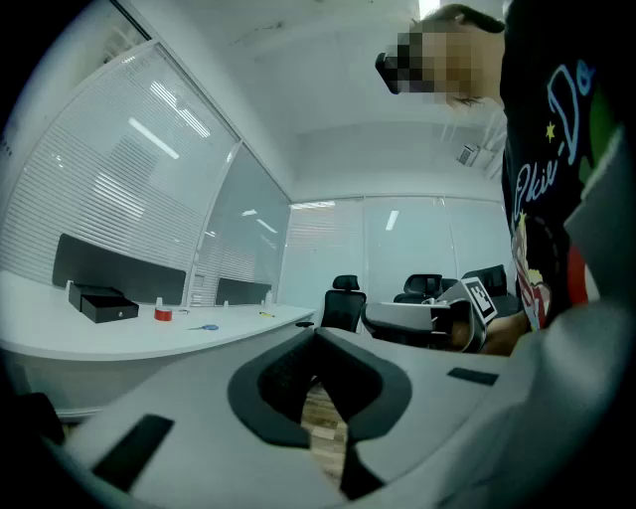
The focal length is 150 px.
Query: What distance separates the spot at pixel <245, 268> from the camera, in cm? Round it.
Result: 145 centimetres
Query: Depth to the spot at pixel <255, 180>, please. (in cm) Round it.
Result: 156 centimetres
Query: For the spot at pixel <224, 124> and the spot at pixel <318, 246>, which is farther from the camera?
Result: the spot at pixel <318, 246>
